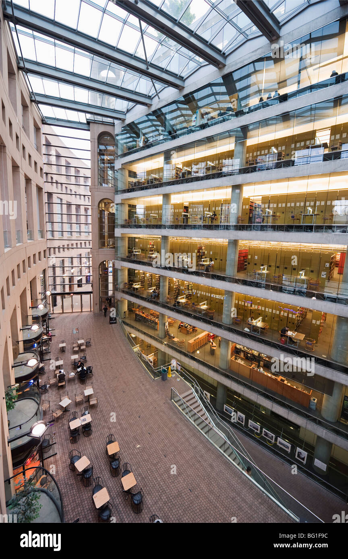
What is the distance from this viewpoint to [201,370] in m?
15.9

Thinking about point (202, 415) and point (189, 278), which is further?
point (189, 278)

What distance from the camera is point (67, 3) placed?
11172 mm

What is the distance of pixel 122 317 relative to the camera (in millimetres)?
24031

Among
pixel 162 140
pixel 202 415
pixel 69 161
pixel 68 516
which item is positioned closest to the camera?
pixel 68 516

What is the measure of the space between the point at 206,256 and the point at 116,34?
12958 mm

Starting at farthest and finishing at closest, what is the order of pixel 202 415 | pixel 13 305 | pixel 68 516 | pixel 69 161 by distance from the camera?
1. pixel 69 161
2. pixel 202 415
3. pixel 13 305
4. pixel 68 516

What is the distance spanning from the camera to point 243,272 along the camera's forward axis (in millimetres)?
15102

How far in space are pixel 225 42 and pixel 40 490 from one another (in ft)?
65.4

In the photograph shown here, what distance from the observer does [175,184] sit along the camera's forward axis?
56.2 ft

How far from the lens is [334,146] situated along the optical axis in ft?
34.9

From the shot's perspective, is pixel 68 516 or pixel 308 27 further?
pixel 308 27

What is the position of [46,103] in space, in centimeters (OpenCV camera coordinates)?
(-913, -1262, 1811)

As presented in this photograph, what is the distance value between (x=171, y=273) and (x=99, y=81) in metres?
13.6

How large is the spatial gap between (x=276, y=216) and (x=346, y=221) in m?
3.15

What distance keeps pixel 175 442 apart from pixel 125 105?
24.7 meters

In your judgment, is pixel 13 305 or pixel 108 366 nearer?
pixel 13 305

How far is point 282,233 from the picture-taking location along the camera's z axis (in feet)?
39.4

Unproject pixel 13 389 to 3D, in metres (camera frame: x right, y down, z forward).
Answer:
(-4.76, 3.27, 7.51)

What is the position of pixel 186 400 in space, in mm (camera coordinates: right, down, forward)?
(651, 6214, 12984)

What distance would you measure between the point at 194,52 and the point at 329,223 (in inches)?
411

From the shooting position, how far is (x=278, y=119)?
1204 centimetres

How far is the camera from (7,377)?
8680mm
